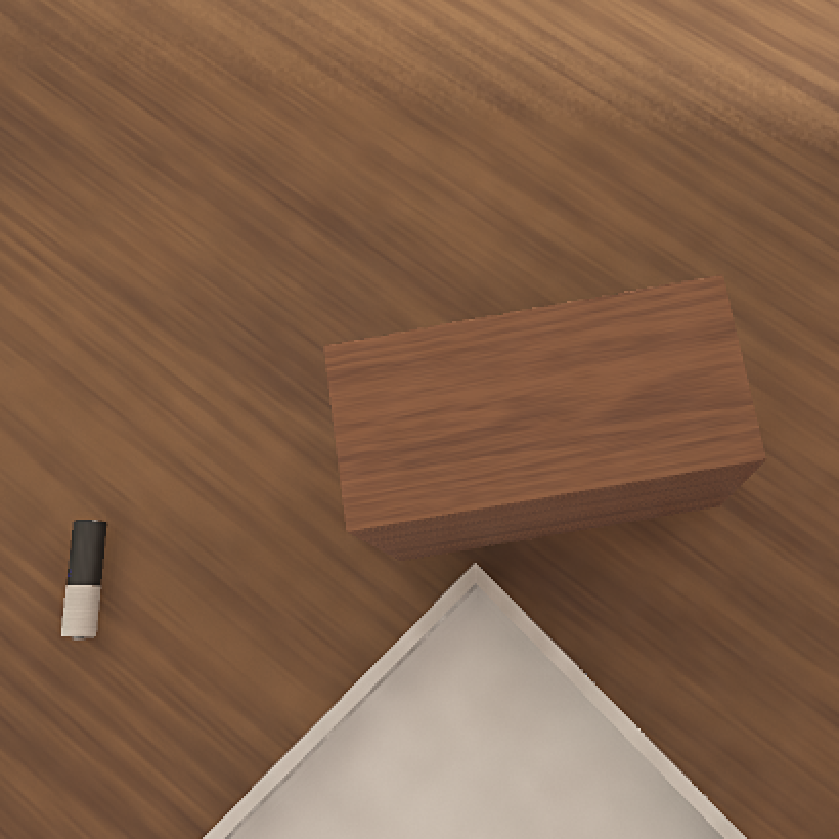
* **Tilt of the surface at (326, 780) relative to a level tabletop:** 0 deg
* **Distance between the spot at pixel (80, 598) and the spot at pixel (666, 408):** 26.9 centimeters
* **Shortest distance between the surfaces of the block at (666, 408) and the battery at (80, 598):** 12.7 centimeters
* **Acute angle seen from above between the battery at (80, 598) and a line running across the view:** 89 deg
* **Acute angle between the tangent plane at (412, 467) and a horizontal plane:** 0 deg
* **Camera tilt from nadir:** 15 deg
